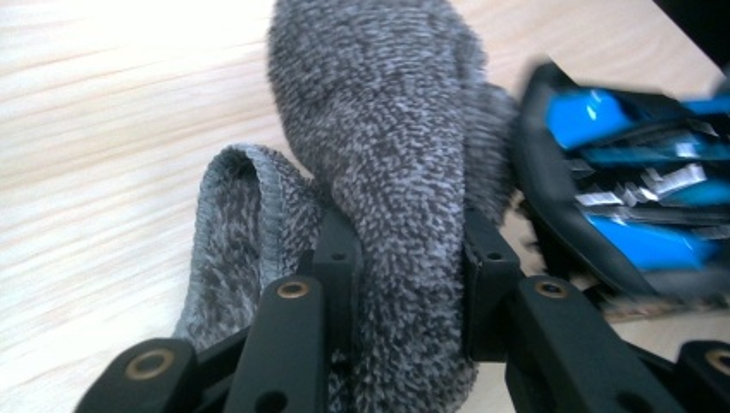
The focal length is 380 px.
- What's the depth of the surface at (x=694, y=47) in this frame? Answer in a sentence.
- The camera is separated from the surface at (x=694, y=47) by 36.5cm.
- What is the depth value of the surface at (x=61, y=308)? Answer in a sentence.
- The distance between the lens and the surface at (x=61, y=308) is 11.3cm.
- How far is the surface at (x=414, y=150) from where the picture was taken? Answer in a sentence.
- The image puts the surface at (x=414, y=150) at a depth of 7.9cm.
